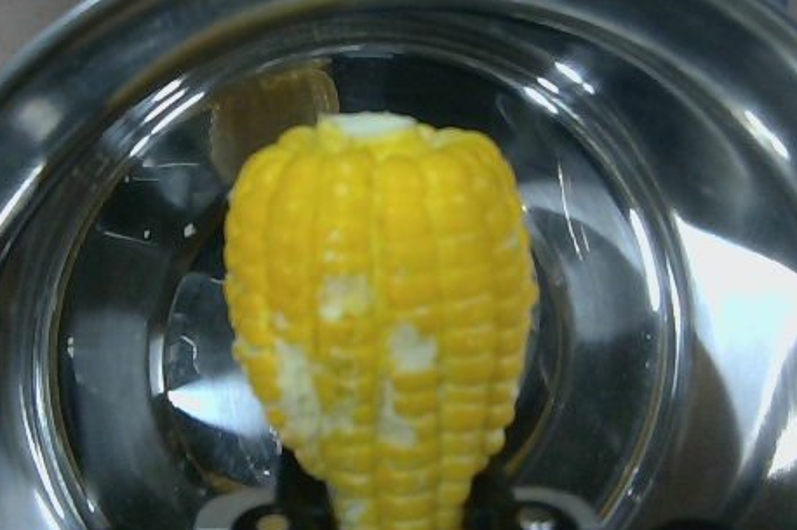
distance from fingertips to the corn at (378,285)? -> 5.5 centimeters
